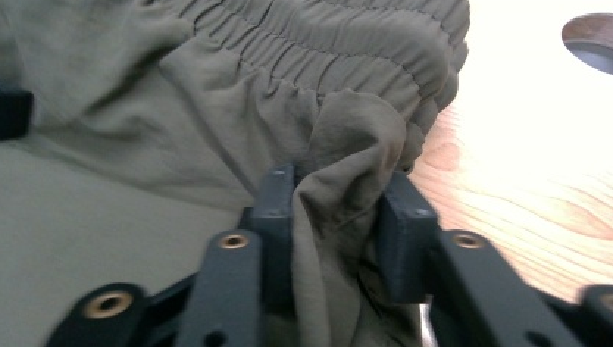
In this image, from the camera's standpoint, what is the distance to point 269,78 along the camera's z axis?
106 millimetres

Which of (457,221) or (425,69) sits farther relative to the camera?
(457,221)

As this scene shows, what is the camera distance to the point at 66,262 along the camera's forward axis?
0.095m

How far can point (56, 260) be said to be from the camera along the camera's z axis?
0.095m

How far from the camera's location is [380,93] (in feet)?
0.293

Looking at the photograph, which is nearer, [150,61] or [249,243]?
[249,243]

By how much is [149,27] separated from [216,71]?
3.7 centimetres

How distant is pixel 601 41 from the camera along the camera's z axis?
169mm

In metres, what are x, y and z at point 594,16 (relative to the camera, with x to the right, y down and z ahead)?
(0.149, -0.081, 0.165)

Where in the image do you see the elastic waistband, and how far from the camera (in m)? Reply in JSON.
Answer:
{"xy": [340, 40], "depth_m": 0.099}

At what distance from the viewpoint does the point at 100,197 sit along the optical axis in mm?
111

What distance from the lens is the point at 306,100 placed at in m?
0.097

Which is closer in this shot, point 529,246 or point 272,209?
point 272,209

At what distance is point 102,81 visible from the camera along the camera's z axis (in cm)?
12.9

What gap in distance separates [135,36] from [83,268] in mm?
88

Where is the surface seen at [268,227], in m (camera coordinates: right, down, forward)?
(-0.008, 0.012, 0.070)

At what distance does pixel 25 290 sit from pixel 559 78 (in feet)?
0.704

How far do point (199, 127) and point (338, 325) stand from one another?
8.1cm
